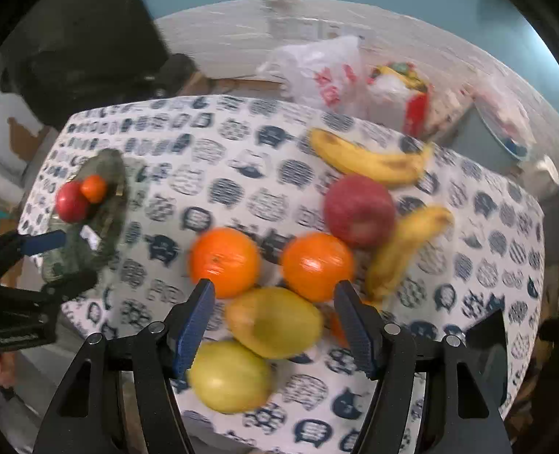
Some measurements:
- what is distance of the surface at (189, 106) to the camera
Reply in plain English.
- Maybe 29.6 cm.
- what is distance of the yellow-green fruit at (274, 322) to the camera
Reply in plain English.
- Maybe 16.4 cm.
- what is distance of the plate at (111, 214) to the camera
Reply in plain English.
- Maybe 20.0 cm.
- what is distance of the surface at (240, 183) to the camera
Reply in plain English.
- Maybe 25.6 cm.
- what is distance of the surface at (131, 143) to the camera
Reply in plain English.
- Maybe 31.7 cm.
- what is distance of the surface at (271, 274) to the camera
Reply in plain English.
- Maybe 23.0 cm.
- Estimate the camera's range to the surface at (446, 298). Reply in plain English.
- Roughly 19.7 cm.
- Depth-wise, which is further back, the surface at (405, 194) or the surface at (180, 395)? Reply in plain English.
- It would be the surface at (405, 194).
